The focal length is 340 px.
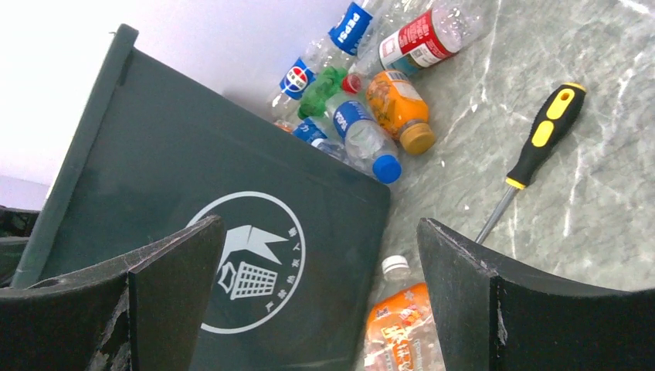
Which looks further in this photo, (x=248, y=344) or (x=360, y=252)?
(x=360, y=252)

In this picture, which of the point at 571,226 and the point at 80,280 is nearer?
the point at 80,280

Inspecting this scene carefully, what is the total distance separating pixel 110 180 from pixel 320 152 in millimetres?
198

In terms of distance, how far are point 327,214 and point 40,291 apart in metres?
0.31

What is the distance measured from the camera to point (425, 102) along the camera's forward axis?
461mm

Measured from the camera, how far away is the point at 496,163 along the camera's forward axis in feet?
1.16

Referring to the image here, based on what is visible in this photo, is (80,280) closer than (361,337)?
Yes

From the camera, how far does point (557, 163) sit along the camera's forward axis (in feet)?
1.01

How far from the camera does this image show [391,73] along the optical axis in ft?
1.47

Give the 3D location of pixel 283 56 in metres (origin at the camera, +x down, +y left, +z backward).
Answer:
(-0.280, 0.111, -0.731)

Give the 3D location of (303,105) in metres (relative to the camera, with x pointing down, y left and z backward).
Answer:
(-0.148, 0.056, -0.633)

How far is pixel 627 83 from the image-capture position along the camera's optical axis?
0.28m

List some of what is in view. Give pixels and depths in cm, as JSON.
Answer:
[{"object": "yellow-handled screwdriver", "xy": [541, 151], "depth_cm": 30.4}]

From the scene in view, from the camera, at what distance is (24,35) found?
62.4 cm

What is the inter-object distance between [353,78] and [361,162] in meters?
0.19

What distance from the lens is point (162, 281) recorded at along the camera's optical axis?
0.322ft

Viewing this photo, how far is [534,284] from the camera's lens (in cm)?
7.3

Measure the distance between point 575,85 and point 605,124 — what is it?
4.2 centimetres
